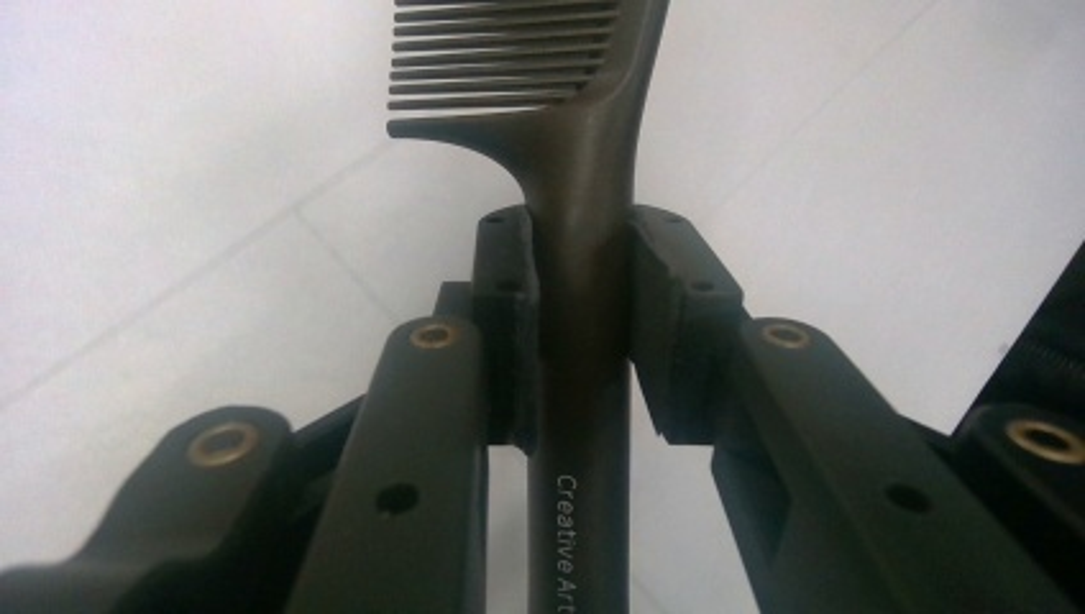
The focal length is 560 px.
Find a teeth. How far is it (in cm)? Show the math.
Location: (492, 55)
Endpoints: (397, 55), (602, 55)
Size in the image = 602 − 397 = 205 px
Actual size ≈ 3.4 cm
Distance from the camera = focal length × actual size / size in the image = 560 × 3.4 / 205 = 9.3 cm
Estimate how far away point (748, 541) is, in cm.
7.3
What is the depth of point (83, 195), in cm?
16.9
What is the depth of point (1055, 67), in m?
0.248
